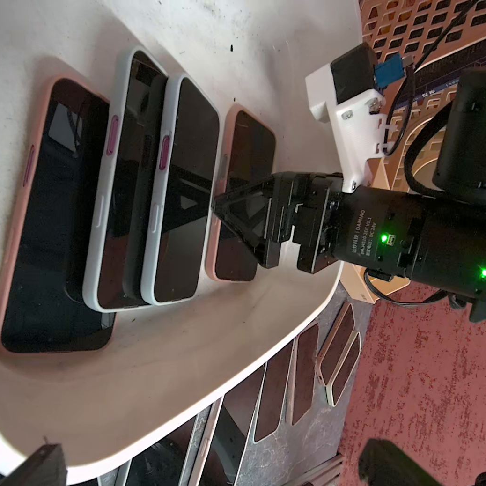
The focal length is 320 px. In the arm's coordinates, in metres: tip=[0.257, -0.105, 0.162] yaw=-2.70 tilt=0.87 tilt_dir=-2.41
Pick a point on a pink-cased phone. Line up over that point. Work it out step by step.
Pink-cased phone: pixel (30, 162)
Spot straight below the gripper: (37, 331)
Error right in the picture ≈ 0.011 m, ignoring height (the point only appears left of the landing spot because of the viewpoint)
Error up in the picture ≈ 0.088 m
Picture right, in the arm's axes = (cos(yaw), sin(yaw)) = (cos(-2.70), sin(-2.70)) = (-0.904, -0.427)
Picture up, in the arm's axes = (-sin(yaw), cos(yaw)) = (0.427, -0.904)
Move = error right * picture right + error up * picture up = 0.011 * (-0.904, -0.427) + 0.088 * (0.427, -0.904) = (0.028, -0.084) m
Goal = tip + move = (0.257, -0.105) + (0.028, -0.084) = (0.285, -0.189) m
Length of the move = sqrt(0.028^2 + (-0.084)^2) = 0.089 m
Lined up to begin with (within 0.02 m)? 0.089 >= 0.02, so no
